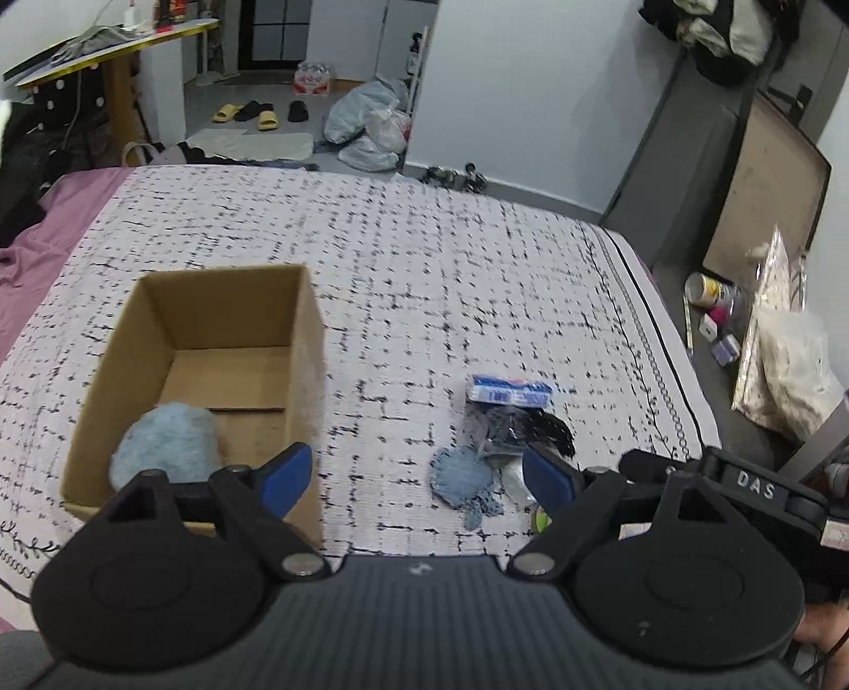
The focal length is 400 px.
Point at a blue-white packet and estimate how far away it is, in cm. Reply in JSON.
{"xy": [510, 390], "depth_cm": 33.6}
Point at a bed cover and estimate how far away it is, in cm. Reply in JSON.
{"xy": [425, 266], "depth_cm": 47.9}
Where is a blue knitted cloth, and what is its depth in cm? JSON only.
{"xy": [462, 478], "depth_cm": 30.3}
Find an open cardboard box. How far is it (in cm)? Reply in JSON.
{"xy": [303, 340], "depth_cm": 25.3}
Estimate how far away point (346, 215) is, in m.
0.524
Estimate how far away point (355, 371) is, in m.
0.370
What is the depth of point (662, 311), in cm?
51.5
